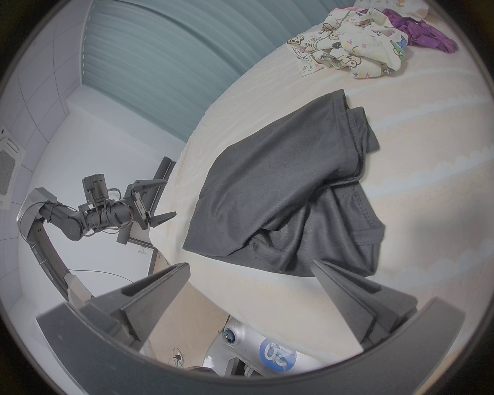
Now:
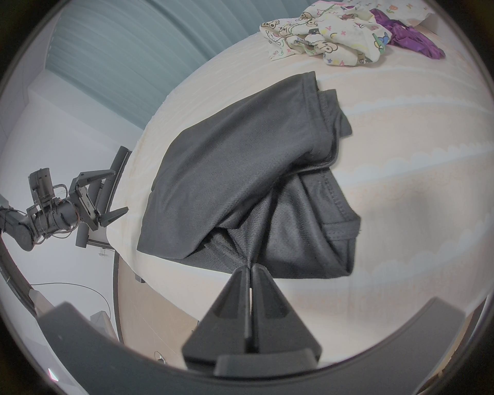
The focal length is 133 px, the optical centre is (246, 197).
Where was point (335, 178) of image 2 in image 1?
[363, 191]
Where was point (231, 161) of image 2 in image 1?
[274, 176]
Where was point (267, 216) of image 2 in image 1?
[302, 223]
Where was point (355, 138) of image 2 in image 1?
[382, 152]
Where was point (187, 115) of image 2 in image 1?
[229, 131]
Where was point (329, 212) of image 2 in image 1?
[357, 220]
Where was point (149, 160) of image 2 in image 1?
[195, 171]
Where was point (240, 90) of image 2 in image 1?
[276, 108]
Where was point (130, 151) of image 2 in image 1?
[173, 162]
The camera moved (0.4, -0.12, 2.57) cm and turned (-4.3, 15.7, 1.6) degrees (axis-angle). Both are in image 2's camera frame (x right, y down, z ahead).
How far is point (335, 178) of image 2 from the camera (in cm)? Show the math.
Same point in image 1: (363, 191)
Lens distortion: too large to triangulate
Depth: about 9.7 cm
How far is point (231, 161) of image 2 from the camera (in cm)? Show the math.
Same point in image 1: (274, 176)
Lens distortion: small
With the camera's turn undone = (274, 176) rotated by (4.3, -15.7, -1.6) degrees = (237, 166)
Parallax in x = 237 - 231 = 6 px, too small to triangulate
Depth: about 12.8 cm
